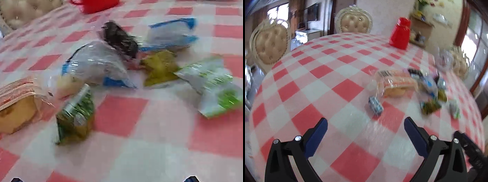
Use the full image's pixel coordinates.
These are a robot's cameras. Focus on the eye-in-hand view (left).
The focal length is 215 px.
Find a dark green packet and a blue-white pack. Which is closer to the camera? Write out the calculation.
Dark green packet: at (76, 120), depth: about 19.6 cm
Blue-white pack: at (170, 32), depth: about 27.6 cm
Comparison: 19.6 < 27.6
Closer: dark green packet
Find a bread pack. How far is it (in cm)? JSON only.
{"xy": [9, 107], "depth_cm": 24.3}
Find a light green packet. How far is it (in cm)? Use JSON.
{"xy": [215, 90], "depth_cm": 17.8}
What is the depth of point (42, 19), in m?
0.822
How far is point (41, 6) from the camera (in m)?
1.182
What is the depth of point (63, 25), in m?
0.598
